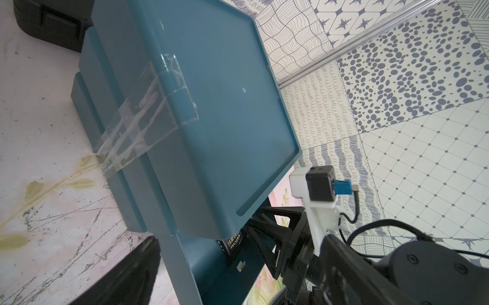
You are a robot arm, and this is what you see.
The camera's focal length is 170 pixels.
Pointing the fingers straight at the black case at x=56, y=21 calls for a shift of 0.236 m left and 0.125 m up.
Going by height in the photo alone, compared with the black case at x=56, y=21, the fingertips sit lower.
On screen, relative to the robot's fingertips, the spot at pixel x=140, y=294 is lower.
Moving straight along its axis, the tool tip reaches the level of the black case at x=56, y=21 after 0.202 m.
